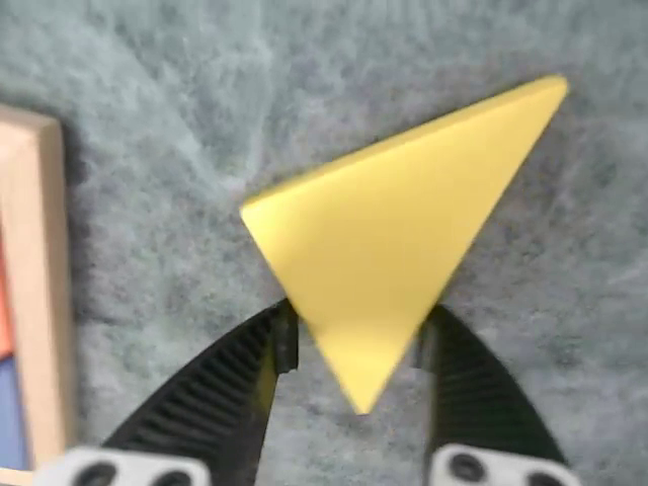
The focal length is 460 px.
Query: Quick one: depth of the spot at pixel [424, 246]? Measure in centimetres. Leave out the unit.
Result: 9.9
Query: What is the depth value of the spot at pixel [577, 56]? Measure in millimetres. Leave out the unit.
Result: 88
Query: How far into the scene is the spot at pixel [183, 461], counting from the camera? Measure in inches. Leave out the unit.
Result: 2.9
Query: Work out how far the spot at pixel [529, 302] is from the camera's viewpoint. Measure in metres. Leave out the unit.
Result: 0.115
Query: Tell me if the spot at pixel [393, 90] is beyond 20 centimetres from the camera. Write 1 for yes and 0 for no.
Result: 0
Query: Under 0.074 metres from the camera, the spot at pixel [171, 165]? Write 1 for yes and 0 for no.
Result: 0
